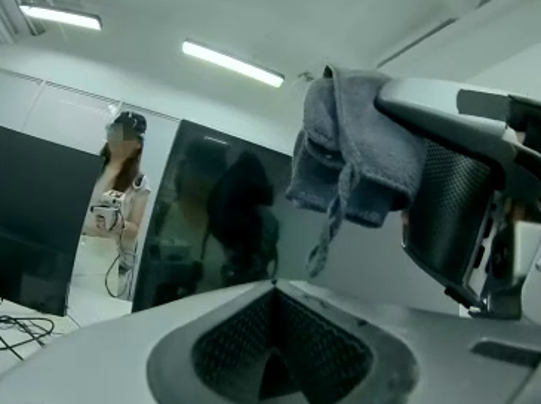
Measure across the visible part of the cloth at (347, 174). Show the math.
True size ≈ 7.6 cm
Edges: (292, 165), (419, 186)
Size in pixels = sqrt((419 - 292)^2 + (186 - 165)^2) = 129 px
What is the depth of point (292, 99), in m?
3.512
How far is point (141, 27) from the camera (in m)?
2.741
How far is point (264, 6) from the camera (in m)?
2.333
